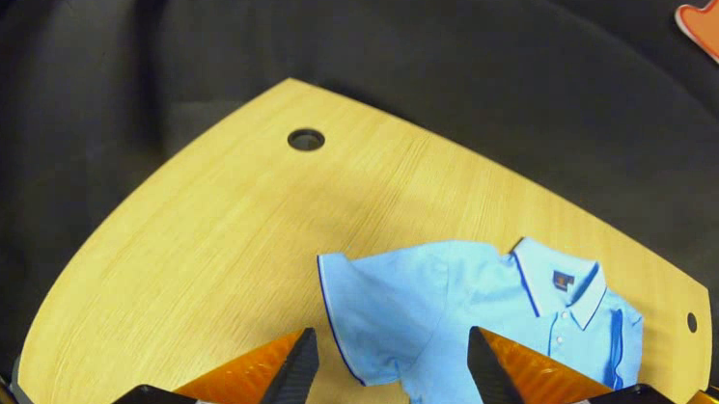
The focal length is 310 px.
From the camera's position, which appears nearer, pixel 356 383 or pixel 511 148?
pixel 356 383

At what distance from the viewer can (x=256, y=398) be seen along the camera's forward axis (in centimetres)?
8.1

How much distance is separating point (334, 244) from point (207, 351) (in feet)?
0.635

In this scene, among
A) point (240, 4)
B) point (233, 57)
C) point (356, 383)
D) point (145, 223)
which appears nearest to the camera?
point (356, 383)

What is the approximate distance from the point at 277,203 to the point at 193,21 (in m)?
0.407

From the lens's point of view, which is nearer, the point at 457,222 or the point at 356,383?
the point at 356,383

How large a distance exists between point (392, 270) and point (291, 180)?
0.599ft

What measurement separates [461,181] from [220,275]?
0.364 metres

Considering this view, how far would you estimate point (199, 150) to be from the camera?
40.4 centimetres

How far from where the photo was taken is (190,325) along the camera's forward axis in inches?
9.91

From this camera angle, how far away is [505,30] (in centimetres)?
30.2

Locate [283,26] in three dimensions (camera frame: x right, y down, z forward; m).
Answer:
(-0.137, -0.333, 0.430)

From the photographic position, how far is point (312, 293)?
0.300 m

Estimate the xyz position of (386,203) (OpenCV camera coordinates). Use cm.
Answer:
(3.5, 0.3, 39.9)

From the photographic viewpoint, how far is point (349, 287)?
0.311 metres

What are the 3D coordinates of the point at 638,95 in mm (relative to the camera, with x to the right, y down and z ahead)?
(357, -166, 255)

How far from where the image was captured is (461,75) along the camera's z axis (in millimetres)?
390

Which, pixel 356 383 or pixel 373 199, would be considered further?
pixel 373 199

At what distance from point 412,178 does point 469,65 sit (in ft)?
0.674

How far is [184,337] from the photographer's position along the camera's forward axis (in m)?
0.241

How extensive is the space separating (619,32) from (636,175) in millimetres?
267

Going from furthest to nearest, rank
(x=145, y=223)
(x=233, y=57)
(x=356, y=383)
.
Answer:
(x=233, y=57) > (x=145, y=223) > (x=356, y=383)

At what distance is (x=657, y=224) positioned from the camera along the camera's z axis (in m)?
0.375
